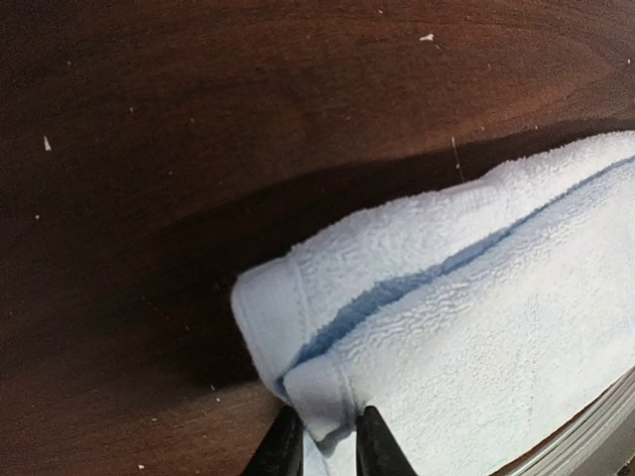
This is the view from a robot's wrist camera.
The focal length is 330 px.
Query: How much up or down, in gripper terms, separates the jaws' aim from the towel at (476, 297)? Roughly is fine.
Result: up by 0.03 m
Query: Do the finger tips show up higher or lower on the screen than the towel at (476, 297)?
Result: lower
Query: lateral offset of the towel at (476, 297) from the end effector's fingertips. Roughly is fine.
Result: right by 0.04 m
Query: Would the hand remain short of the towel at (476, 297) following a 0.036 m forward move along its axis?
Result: no
